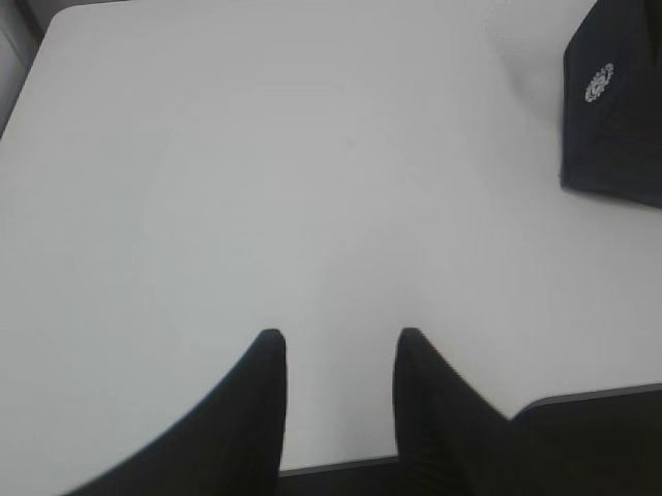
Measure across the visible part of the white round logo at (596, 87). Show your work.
Actual size ≈ 3.6 cm
Endpoints: (587, 101), (612, 64)
Apparent size = √((612 − 587)² + (101 − 64)²) = 45 px
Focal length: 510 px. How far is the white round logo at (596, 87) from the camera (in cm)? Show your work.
Depth = focal length × actual size ÷ apparent size = 510 × 3.6 ÷ 45 = 40.8 cm
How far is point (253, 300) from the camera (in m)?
0.406
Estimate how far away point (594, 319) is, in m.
0.388
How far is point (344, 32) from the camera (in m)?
0.636
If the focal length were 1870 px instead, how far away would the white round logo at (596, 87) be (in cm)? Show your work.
Depth = focal length × actual size ÷ apparent size = 1870 × 3.6 ÷ 45 = 149.6 cm
